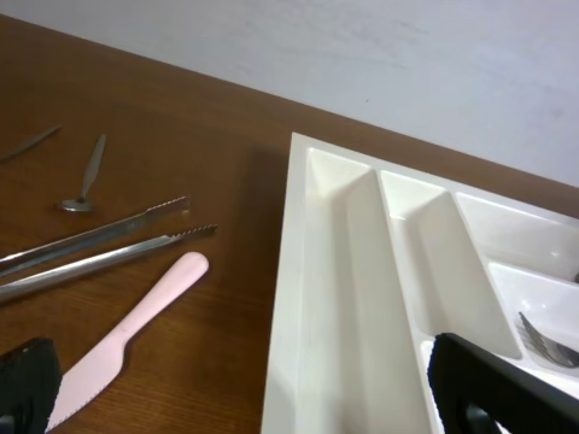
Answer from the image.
(1) With x increasing rightward in the image, would sorting the list [the pink knife at pixel (92, 374), the metal fork at pixel (561, 355)] by ascending x leave it unchanged?
Solution: yes
(2) If they were matching objects, which would take up more pixels in this wrist-camera shot, the pink knife at pixel (92, 374) or the metal fork at pixel (561, 355)?
Solution: the pink knife
(3) Scanning the picture left to right like English text, which would you reach first, the metal fork at pixel (561, 355) or the pink knife at pixel (92, 374)?
Solution: the pink knife
